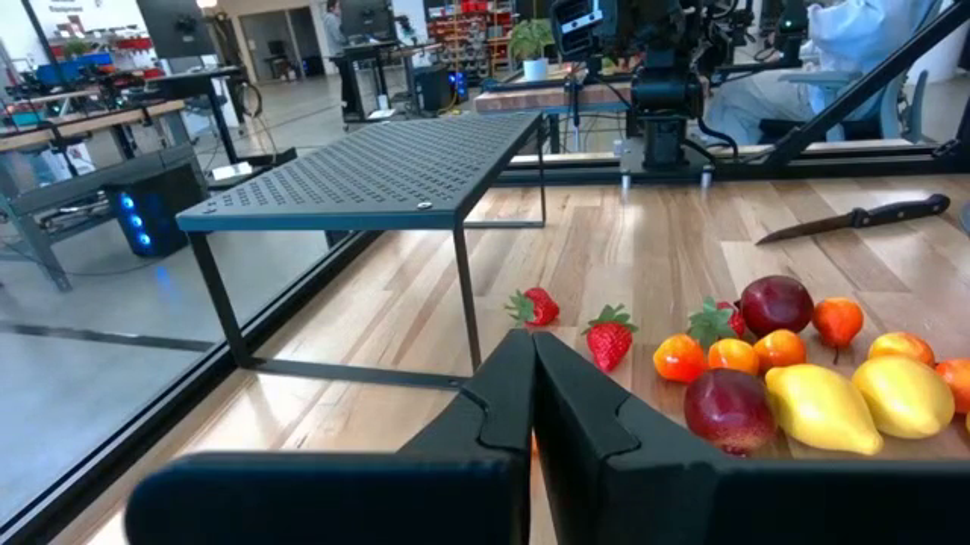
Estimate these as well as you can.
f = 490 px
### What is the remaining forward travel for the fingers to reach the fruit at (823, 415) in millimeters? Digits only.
128

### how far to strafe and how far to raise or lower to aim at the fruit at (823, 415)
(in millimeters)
right by 173, then down by 107

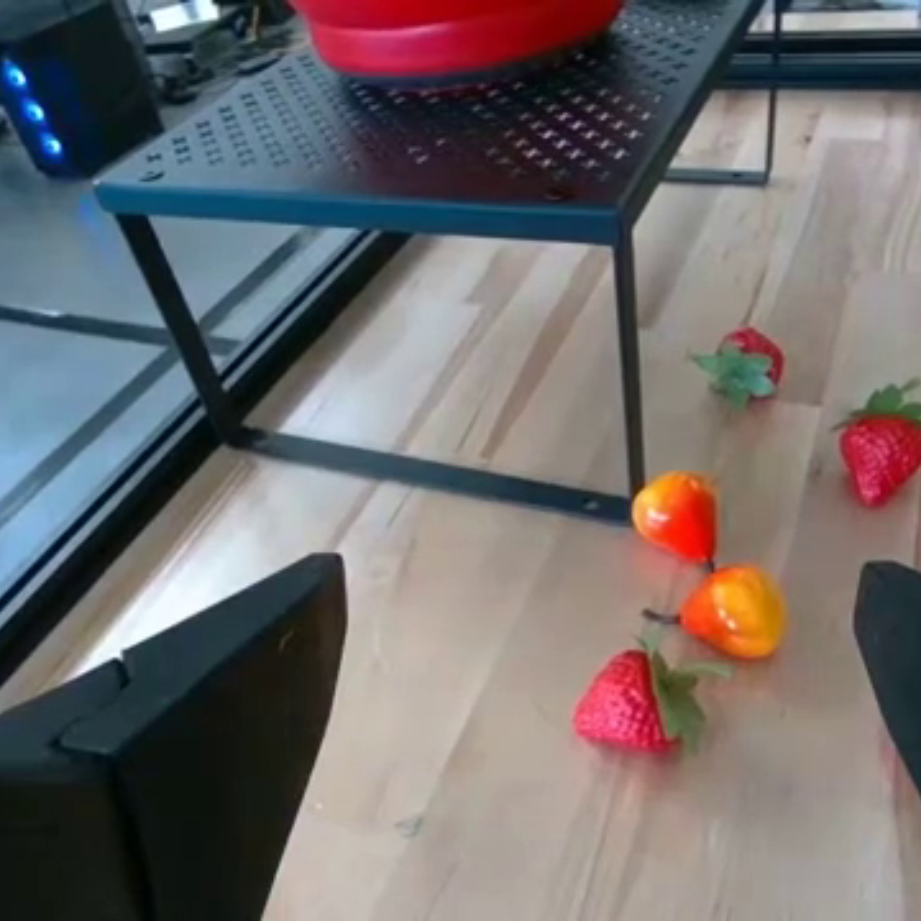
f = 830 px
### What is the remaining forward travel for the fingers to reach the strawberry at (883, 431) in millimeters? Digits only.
211

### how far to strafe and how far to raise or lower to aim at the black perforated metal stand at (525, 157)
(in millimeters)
left by 14, then up by 59

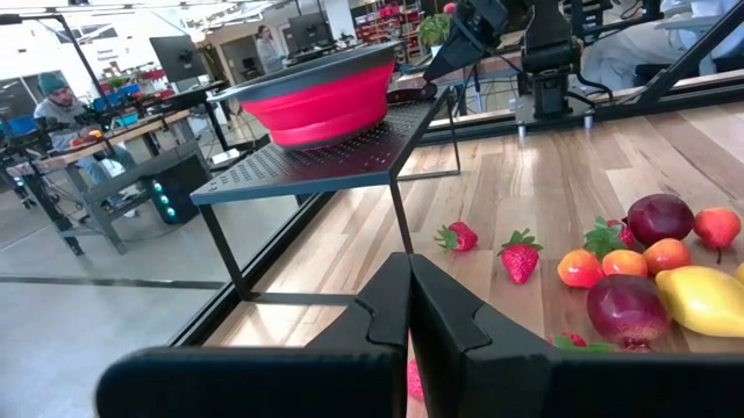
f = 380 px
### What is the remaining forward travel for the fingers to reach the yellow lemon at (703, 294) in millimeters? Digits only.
118

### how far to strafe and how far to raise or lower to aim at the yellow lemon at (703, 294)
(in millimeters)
right by 208, then down by 80

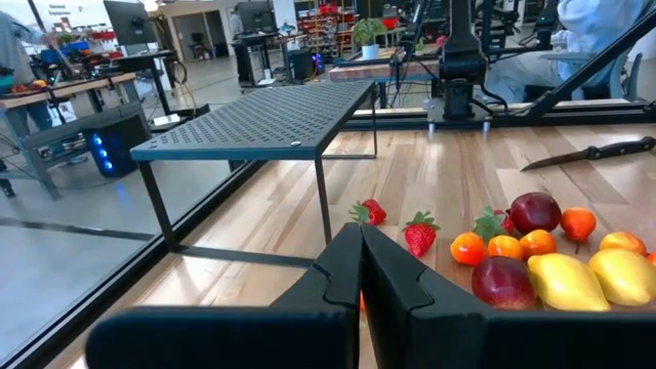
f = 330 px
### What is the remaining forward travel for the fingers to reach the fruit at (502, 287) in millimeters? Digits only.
125

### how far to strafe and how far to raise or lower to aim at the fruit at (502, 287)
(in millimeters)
right by 128, then down by 110

